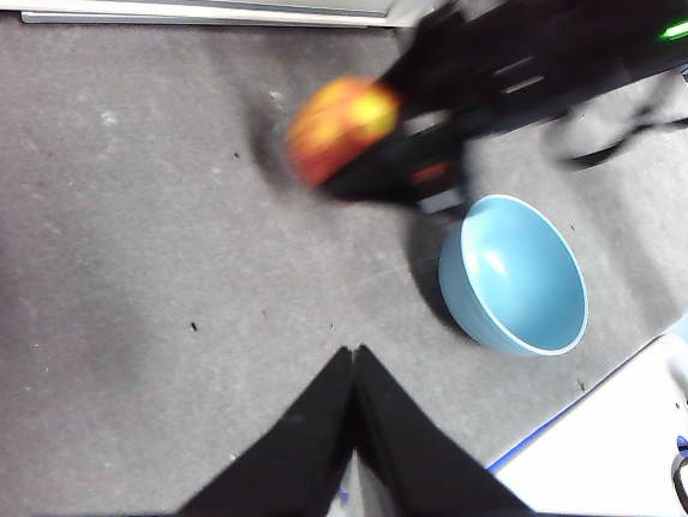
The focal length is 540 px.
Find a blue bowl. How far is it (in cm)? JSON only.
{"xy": [512, 285], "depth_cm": 45.3}
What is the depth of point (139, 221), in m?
0.317
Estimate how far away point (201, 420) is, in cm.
28.9
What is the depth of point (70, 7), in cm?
31.8
